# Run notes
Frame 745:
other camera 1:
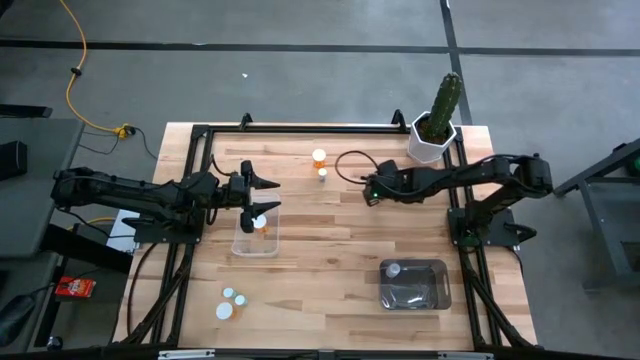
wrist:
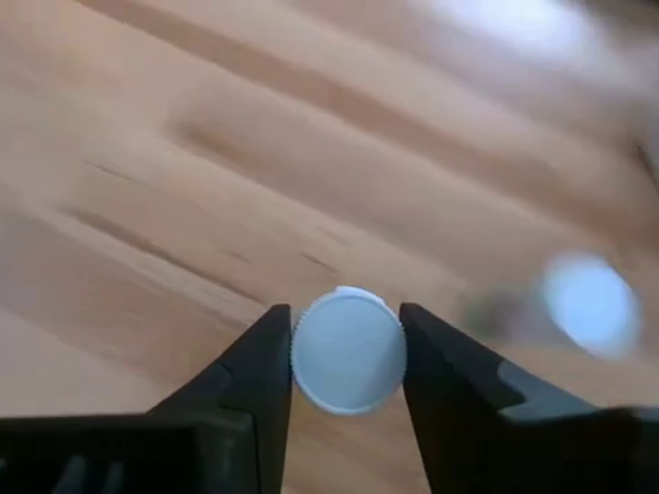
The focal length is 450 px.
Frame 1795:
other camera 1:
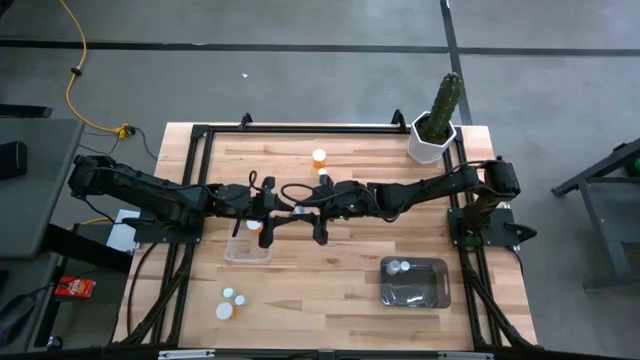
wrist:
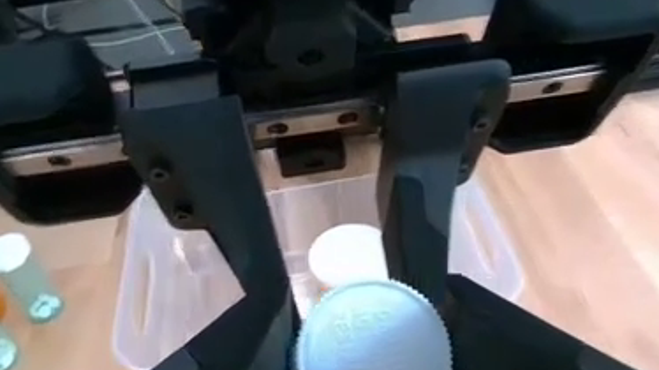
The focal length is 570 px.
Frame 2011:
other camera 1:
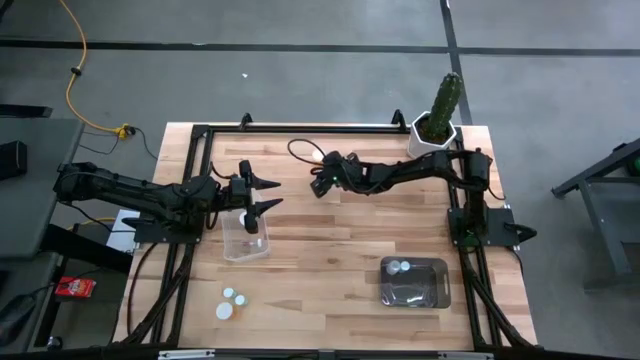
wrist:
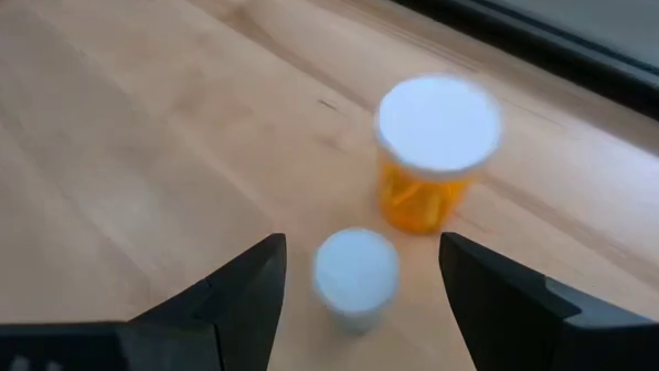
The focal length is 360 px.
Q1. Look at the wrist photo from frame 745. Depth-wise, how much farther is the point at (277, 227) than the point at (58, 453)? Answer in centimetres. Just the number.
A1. 15.7

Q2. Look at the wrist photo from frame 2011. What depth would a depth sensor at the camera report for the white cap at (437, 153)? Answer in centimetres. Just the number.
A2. 12.3

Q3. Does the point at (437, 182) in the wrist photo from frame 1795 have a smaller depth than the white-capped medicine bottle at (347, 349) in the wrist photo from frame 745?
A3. Nope.

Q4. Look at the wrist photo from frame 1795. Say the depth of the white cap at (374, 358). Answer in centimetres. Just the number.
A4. 8.9

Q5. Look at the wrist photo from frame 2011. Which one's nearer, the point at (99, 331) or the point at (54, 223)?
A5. point at (99, 331)

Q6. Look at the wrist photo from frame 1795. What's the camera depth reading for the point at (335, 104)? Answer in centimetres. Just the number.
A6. 15.2

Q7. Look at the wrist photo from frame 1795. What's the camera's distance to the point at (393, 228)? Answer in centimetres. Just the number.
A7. 14.4

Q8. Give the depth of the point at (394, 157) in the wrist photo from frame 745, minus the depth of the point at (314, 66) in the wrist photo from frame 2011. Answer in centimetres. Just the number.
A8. -3.1

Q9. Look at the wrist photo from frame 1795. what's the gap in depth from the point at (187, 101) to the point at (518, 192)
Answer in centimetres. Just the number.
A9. 27.7

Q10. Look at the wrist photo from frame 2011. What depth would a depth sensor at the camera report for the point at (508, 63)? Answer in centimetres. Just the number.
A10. 22.5

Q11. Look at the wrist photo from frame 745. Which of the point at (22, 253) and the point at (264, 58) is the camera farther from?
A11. point at (264, 58)

